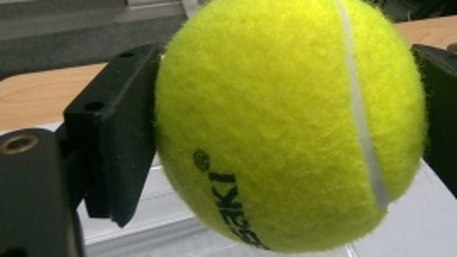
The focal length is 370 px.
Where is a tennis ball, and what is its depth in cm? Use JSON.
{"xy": [291, 98], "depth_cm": 7.3}
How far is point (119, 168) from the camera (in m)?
0.08
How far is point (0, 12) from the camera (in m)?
1.48
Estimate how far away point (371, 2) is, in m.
1.94
